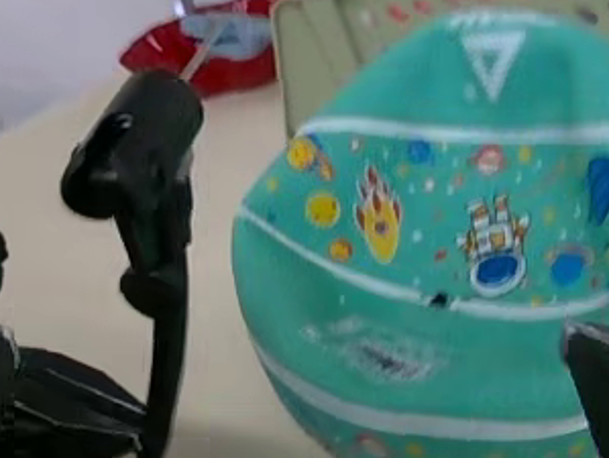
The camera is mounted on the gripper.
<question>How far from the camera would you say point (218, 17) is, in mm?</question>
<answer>Point (218, 17) sits about 783 mm away.</answer>
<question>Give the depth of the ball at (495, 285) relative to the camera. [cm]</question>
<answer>It's roughly 26.9 cm from the lens.</answer>
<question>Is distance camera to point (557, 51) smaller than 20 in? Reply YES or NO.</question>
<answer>YES</answer>
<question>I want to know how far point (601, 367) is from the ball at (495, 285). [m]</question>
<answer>About 0.174 m apart.</answer>
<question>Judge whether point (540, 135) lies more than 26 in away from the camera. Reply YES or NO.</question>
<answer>NO</answer>
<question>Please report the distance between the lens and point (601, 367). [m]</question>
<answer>Approximately 0.097 m.</answer>
